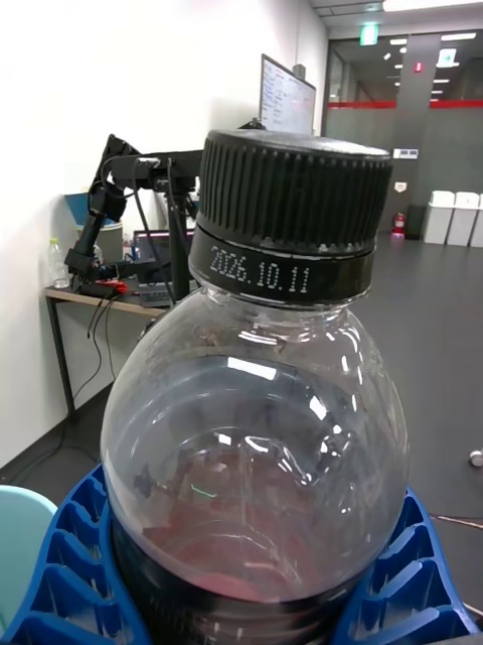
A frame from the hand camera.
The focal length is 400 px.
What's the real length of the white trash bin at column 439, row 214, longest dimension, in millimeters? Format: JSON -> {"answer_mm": 724}
